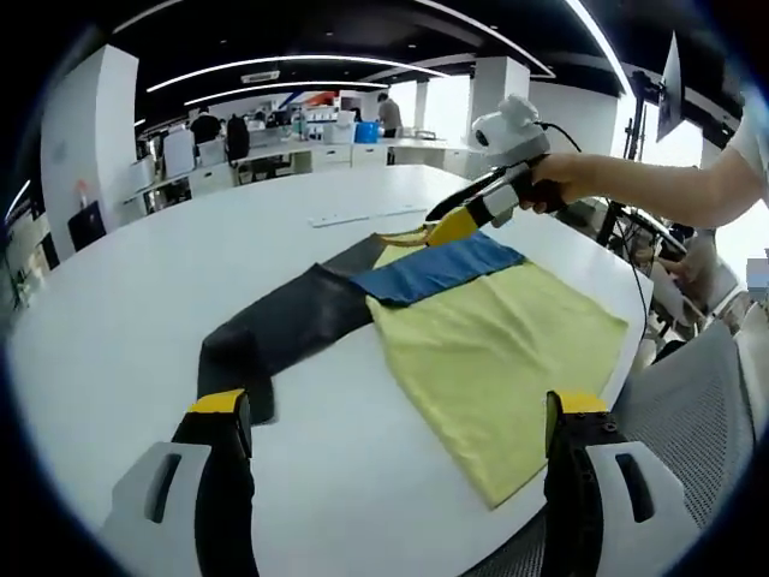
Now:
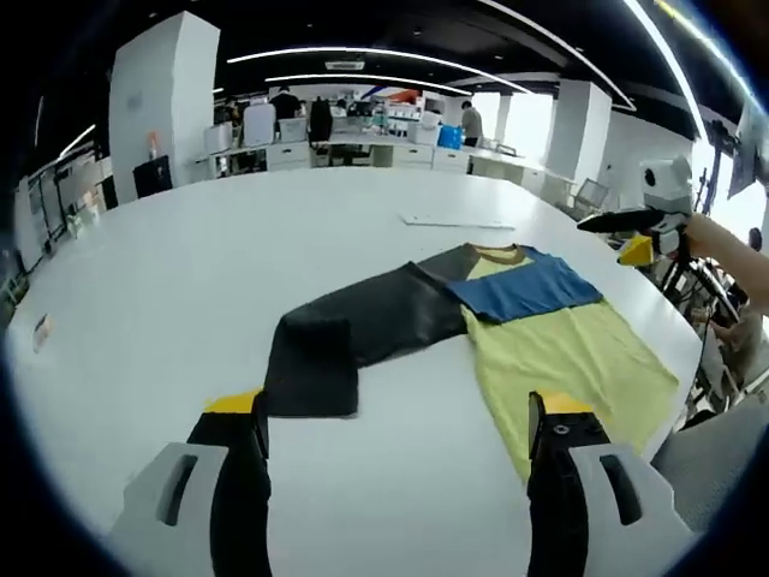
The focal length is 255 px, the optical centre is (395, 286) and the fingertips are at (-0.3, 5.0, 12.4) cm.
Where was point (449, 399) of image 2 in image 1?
[361, 388]
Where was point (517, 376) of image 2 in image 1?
[431, 354]
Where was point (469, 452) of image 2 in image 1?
[389, 435]
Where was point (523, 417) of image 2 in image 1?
[444, 393]
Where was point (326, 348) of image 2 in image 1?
[239, 362]
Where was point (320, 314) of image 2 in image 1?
[232, 330]
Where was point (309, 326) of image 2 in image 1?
[223, 344]
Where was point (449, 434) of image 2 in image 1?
[366, 421]
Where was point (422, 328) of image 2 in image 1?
[326, 326]
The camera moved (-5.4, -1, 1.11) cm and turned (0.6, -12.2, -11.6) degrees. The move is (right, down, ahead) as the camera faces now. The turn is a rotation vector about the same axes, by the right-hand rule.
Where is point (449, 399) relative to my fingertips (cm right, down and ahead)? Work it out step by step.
Match in image 1: (361, 388)
Lens distortion: too large to triangulate
Depth by eye ≈ 21.7 cm
Right of the camera ≈ 5.1 cm
Down from the camera ≈ 10.5 cm
Offset = (right, down, depth) - fingertips = (5.1, 10.5, 21.7) - (-0.3, 5.0, 12.4) = (5.4, 5.5, 9.3) cm
Between the fingers? no
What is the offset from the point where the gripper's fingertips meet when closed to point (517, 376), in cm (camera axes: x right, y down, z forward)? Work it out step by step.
Match in image 1: (431, 354)
Lens distortion: too large to triangulate
Depth by eye ≈ 23.8 cm
Right of the camera ≈ 13.0 cm
Down from the camera ≈ 9.6 cm
Offset = (right, down, depth) - fingertips = (13.0, 9.6, 23.8) - (-0.3, 5.0, 12.4) = (13.3, 4.6, 11.4) cm
Between the fingers? no
